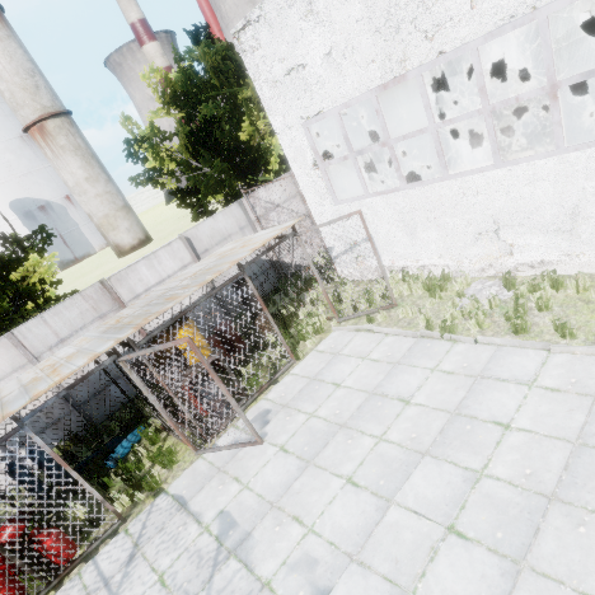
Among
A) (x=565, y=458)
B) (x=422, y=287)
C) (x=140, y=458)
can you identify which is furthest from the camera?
(x=422, y=287)

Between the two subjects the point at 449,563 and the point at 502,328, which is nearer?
the point at 449,563

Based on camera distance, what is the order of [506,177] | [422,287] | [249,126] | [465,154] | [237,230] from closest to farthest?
[506,177], [422,287], [465,154], [237,230], [249,126]

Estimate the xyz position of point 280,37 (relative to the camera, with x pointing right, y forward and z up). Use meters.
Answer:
(-0.35, 11.28, 6.56)

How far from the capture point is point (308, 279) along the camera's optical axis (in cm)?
1687

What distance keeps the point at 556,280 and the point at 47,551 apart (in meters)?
11.8

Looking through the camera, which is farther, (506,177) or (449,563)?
(506,177)

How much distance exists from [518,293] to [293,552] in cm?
715

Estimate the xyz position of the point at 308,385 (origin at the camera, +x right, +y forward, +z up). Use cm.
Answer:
(30, 987, -220)

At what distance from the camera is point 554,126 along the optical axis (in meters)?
7.79

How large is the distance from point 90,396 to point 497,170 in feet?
43.3

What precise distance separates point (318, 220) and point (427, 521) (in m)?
10.6

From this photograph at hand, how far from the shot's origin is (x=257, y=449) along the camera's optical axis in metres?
8.60

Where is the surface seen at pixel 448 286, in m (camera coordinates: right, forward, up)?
(4.22, 11.02, 0.28)

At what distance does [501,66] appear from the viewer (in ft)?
70.6

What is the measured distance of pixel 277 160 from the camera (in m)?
18.1

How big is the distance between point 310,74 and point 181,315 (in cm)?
707

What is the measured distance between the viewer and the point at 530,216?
8932 mm

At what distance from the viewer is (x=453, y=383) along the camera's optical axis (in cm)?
757

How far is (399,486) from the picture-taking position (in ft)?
19.9

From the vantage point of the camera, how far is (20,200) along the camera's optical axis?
273 feet

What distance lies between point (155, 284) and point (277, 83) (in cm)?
732

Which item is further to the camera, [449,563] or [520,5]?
[520,5]
